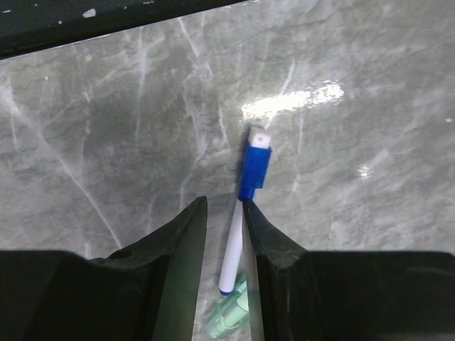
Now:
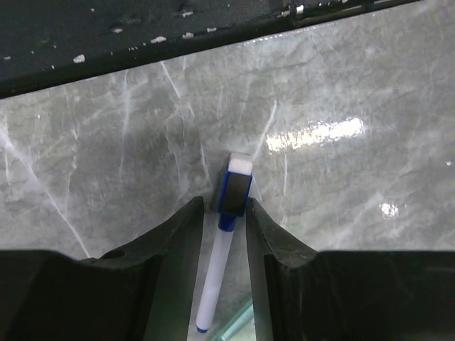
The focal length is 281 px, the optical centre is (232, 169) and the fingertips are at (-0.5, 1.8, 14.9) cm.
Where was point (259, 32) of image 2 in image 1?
out of view
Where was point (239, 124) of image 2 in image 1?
[257, 84]
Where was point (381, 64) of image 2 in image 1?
[396, 22]
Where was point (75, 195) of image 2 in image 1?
[89, 161]
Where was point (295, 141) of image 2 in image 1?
[311, 101]
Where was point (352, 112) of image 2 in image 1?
[366, 71]
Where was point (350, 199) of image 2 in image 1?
[359, 156]
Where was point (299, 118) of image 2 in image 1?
[315, 78]
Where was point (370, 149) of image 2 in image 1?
[379, 108]
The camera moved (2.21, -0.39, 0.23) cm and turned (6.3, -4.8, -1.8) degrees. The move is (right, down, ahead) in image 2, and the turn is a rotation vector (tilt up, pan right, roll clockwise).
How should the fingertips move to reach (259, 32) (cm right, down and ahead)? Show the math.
Same point in image 1: out of view, so can't triangulate
Estimated depth ≈ 13.0 cm
Right of the camera = (x - centre x) * depth / focal length = (259 - 232) * 13.0 / 281 = 1.2 cm
Down from the camera = (y - centre y) * depth / focal length = (32 - 169) * 13.0 / 281 = -6.3 cm
From the fingertips = (right, down, depth) - fingertips = (1.2, -6.3, 13.0) - (-0.5, 1.8, 14.9) = (1.7, -8.1, -1.9) cm
Would closing now pinch that exact spot? no
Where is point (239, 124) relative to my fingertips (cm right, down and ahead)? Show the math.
Same point in image 1: (257, 84)
Lens distortion: small
Without the rotation = (257, 84) rotated by (-6.3, 4.8, 1.8) degrees = (282, 117)
Disparity in x = 282 - 239 = 43 px
Pixels from centre = 282 - 232 = 50 px
Depth = (focal length * move right - pixels from centre * move ahead) / disparity = (281 * 2.21 - 50 * 0.23) / 43 = (621.01 - 11.5) / 43 = 609.51 / 43 = 14.2 cm
Right of the camera = (x - centre x) * depth / focal length = (239 - 232) * 14.2 / 281 = 0.4 cm
Down from the camera = (y - centre y) * depth / focal length = (124 - 169) * 14.2 / 281 = -2.3 cm
From the fingertips = (right, down, depth) - fingertips = (0.4, -2.3, 14.2) - (-0.5, 1.8, 14.9) = (0.9, -4.1, -0.7) cm
Would closing now pinch that exact spot? no
